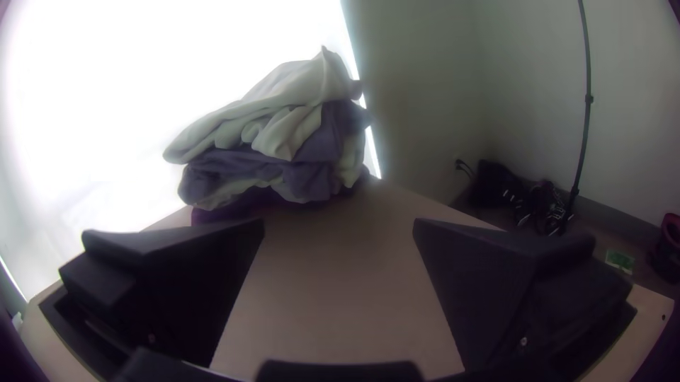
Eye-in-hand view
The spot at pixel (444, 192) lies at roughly one thousand three hundred three millimetres from the camera.
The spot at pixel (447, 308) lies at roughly seventy-four millimetres from the camera.
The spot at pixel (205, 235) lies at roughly sixty-one millimetres from the camera.
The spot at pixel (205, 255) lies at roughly sixty-one millimetres from the camera.
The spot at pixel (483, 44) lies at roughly one thousand one hundred sixteen millimetres from the camera.
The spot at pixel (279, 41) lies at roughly six hundred seventy-three millimetres from the camera.
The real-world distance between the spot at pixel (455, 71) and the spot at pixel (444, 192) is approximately six hundred seventy-five millimetres.
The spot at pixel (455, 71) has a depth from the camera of one thousand eighty-six millimetres.
